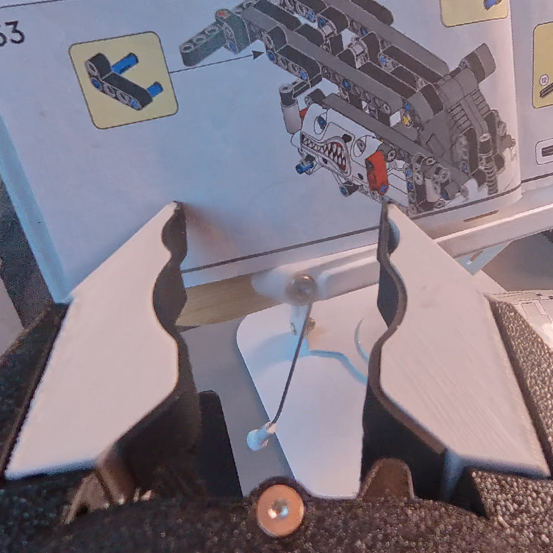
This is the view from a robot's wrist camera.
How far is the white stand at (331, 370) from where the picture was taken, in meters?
Approximately 0.313 m

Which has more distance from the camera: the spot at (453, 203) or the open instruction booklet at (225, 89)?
The spot at (453, 203)

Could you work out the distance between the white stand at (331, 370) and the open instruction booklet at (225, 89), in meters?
Approximately 0.229 m

